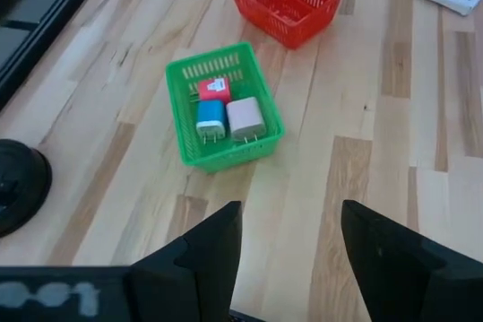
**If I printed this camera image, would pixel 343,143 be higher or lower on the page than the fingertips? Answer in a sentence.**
In the camera image, pixel 343,143 appears higher than the fingertips.

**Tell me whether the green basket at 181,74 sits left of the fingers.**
Yep.

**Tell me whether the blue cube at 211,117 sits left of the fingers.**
Yep.

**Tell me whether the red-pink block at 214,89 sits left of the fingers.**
Yep.

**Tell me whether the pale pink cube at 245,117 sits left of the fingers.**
Yep.

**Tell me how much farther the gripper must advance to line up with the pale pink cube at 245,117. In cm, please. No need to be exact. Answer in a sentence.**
In the gripper's forward direction, the gap from the tips to the pale pink cube at 245,117 measures 26cm.

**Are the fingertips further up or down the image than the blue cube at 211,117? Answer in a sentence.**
The fingertips are further down in the image.

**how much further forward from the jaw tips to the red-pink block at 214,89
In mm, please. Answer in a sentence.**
For the fingertips to be even with the red-pink block at 214,89, the arm must advance 289mm.

